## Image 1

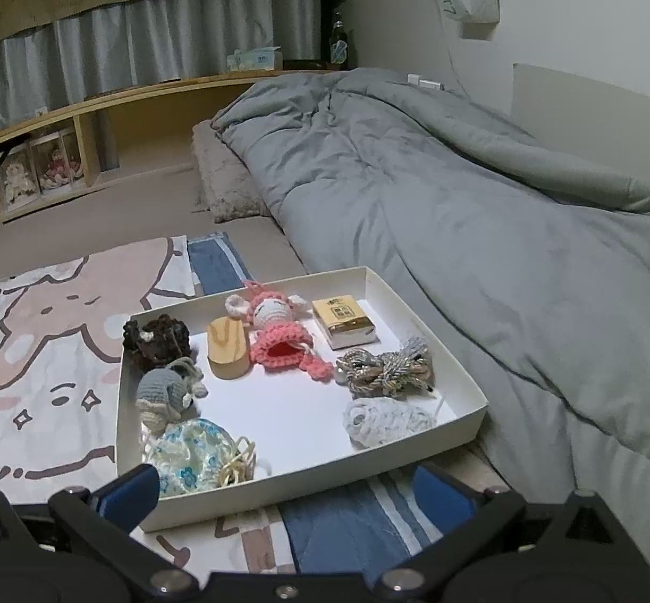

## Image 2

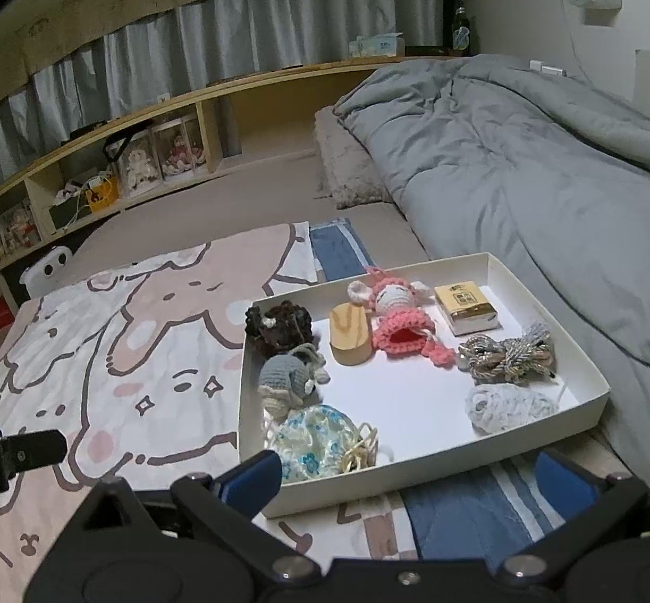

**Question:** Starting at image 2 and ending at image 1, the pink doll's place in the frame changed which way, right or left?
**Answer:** left

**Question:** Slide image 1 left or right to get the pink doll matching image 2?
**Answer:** right

